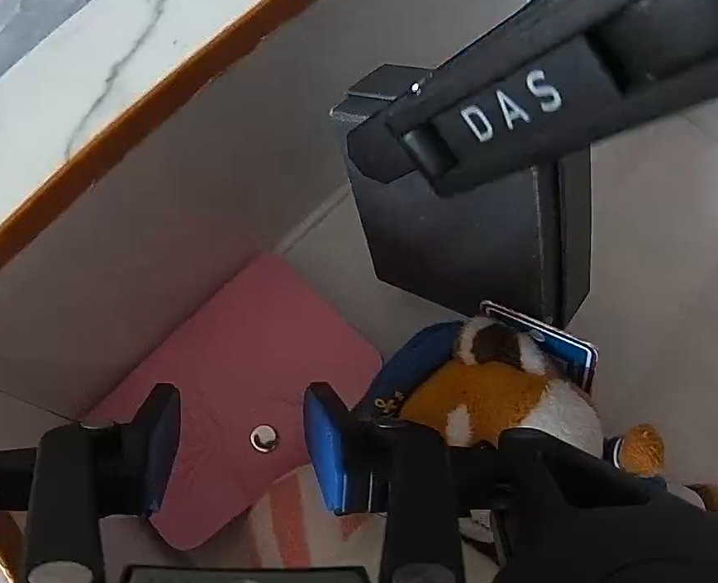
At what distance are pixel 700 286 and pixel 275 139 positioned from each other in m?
0.183

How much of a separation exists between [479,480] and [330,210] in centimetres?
18.0

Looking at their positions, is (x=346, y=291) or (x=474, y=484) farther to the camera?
(x=346, y=291)

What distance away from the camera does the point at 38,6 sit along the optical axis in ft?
3.243

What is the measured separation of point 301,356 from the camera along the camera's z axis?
0.728 ft

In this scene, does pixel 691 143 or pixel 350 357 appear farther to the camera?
pixel 691 143

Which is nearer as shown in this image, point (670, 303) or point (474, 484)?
point (474, 484)

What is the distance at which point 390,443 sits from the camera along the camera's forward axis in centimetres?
9.9

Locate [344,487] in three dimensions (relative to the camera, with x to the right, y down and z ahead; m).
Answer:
(-0.002, 0.034, 0.103)

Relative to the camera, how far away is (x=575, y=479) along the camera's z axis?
0.288 ft

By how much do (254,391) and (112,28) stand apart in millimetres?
258

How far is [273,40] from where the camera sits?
0.169 metres

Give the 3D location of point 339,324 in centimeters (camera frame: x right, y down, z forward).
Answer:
(-0.7, 1.2, 22.3)

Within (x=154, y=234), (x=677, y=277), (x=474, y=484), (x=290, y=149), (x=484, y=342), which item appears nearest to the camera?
(x=474, y=484)

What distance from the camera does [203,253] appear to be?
0.701 feet

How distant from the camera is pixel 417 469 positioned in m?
0.089

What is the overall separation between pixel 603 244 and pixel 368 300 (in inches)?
4.01

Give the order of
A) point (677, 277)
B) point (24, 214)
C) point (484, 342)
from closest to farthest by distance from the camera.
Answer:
point (24, 214)
point (484, 342)
point (677, 277)

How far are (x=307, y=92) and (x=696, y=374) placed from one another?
0.184 m

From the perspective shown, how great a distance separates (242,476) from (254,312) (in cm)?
6.2

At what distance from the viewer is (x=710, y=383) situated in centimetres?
21.7

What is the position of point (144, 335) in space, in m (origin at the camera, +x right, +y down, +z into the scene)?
(-0.079, 0.017, 0.220)

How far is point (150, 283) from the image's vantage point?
20.3cm
